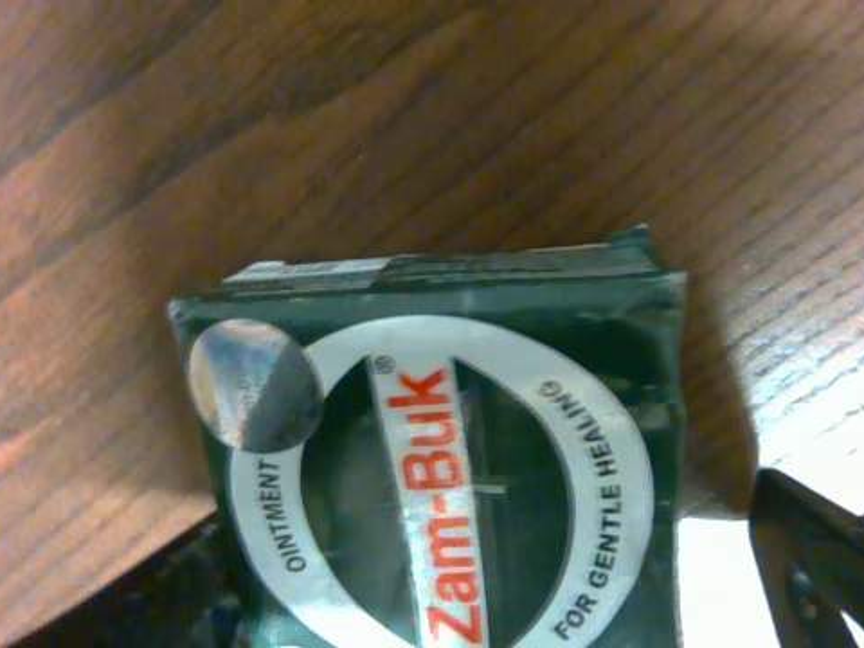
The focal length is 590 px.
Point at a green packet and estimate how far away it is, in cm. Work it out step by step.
Position in the image: (458, 522)
Endpoints: (206, 440), (683, 437)
Size in the image = sqrt((683 - 206)^2 + (440 - 437)^2) = 477 px
Real size ≈ 6.1 cm
Depth = focal length * real size / size in the image = 590 * 6.1 / 477 = 7.5 cm
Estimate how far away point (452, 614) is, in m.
0.080
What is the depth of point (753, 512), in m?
0.085
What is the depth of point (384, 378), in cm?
7.2
